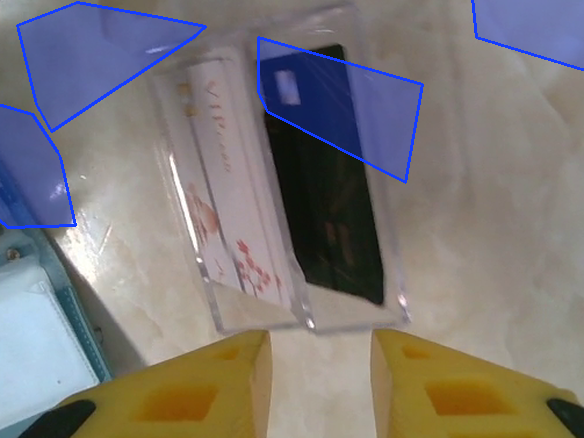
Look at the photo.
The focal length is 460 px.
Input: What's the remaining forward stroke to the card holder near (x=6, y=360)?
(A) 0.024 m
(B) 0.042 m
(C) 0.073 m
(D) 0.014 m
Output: (C)
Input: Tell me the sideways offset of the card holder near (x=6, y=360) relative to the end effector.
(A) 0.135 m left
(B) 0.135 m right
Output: (A)
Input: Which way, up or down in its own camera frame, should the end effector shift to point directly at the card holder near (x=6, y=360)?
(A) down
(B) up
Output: (A)
